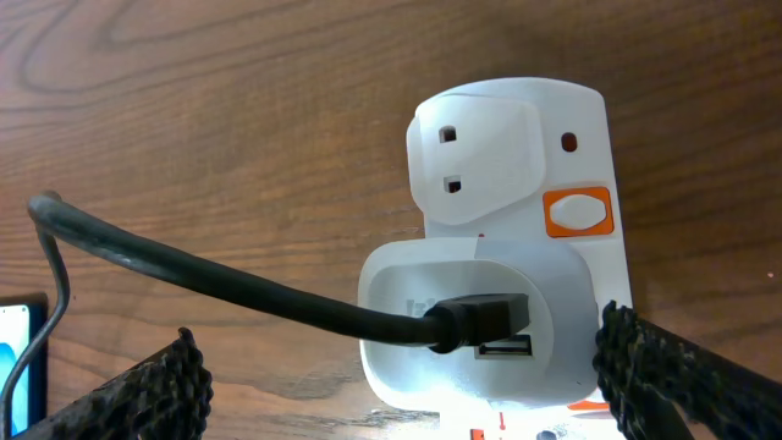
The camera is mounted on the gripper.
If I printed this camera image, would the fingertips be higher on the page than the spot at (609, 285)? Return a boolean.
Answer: False.
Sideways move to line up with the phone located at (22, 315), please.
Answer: The left/right gap between the gripper fingers and the phone located at (22, 315) measures 0.260 m to the left.
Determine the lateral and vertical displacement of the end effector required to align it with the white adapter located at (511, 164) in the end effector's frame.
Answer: In gripper coordinates, pointing the fingers straight at the white adapter located at (511, 164) calls for a shift of 0.042 m to the right and 0.032 m up.
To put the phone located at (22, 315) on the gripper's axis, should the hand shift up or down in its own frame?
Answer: To aim directly at the phone located at (22, 315), the end effector must shift, in its own frame, down.
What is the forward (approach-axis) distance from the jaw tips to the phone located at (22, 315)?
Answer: Depth-wise, along the approach, the phone located at (22, 315) lies in front of the fingers by 0.152 m.
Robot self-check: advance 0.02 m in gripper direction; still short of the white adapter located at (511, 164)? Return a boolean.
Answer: true
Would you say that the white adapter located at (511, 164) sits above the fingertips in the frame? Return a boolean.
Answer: True.
